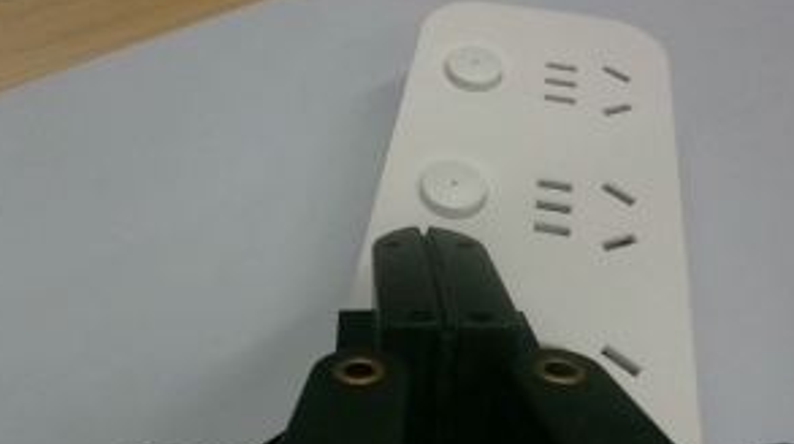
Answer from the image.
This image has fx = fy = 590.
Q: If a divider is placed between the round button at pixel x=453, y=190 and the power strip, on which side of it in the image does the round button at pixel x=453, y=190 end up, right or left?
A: left
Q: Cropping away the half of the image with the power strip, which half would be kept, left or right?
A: left
